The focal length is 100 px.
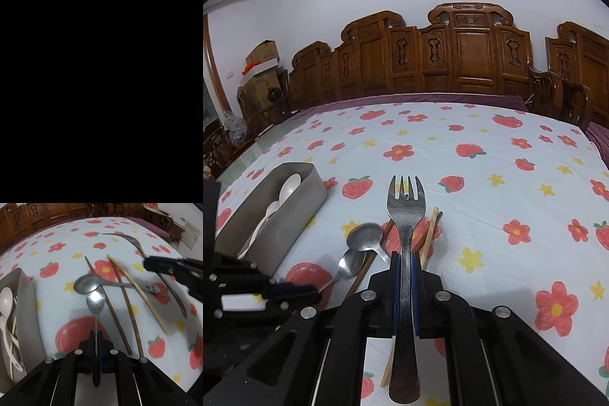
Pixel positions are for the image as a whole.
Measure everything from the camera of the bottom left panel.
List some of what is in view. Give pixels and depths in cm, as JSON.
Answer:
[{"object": "metal spoon", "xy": [95, 300], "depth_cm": 14.6}, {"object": "grey metal tray", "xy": [27, 312], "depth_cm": 10.7}]

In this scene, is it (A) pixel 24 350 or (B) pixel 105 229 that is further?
(B) pixel 105 229

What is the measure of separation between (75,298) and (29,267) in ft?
0.60

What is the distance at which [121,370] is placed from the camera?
56mm

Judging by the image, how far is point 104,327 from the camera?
13.4 centimetres

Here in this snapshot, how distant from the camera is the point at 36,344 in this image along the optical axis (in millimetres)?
99

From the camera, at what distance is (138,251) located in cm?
22.1

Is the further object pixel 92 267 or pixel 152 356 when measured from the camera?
pixel 92 267

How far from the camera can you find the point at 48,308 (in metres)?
0.14

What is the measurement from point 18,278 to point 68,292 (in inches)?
4.50

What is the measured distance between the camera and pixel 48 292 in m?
0.16

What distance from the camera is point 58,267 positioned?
0.19 metres

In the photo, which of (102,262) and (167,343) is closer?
(167,343)

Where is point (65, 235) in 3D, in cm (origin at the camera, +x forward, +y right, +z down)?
(26.7, -12.7, -25.5)

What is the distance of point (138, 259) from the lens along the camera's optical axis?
8.03 inches

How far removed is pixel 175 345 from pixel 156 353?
0.148 feet

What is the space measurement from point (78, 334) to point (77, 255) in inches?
7.04

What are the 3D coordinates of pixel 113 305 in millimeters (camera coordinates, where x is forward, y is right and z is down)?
(149, 18, 2)
